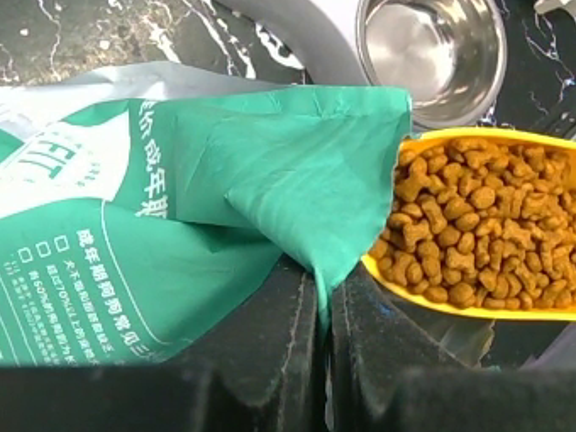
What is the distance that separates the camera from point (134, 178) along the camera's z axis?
0.174 m

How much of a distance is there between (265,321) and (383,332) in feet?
0.056

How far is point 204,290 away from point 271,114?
0.048 metres

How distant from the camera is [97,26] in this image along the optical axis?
1.445 ft

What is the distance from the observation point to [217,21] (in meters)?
0.473

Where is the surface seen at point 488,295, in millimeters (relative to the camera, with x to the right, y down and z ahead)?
(61, 24, 199)

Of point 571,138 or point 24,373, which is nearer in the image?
point 24,373

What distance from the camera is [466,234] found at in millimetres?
192

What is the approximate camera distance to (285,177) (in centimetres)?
15.0

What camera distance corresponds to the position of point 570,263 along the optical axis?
220 mm

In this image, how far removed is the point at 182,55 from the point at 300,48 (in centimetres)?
8.7

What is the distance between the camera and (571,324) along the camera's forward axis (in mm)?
617

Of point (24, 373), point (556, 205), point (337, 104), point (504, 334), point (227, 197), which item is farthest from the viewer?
point (504, 334)

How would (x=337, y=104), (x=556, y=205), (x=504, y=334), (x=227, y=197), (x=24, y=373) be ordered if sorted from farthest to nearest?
(x=504, y=334), (x=556, y=205), (x=337, y=104), (x=227, y=197), (x=24, y=373)

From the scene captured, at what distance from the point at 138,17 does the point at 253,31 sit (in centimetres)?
8.3

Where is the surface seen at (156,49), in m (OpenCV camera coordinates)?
(-0.090, -0.114, 0.456)

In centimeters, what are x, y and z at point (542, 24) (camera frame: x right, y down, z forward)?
(23.8, -17.9, 59.4)

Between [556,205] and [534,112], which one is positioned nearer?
[556,205]

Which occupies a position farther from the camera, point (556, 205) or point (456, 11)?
point (456, 11)

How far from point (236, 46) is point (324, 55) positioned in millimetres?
64

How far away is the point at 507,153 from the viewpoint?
0.204 metres

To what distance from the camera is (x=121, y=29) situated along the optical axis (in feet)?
1.464

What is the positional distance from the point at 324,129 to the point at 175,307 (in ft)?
0.189
